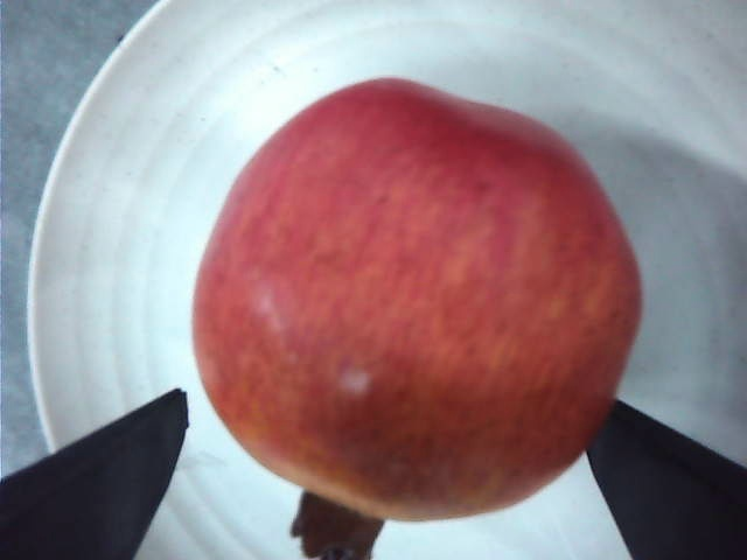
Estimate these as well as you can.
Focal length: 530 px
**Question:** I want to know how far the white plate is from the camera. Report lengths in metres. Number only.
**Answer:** 0.114

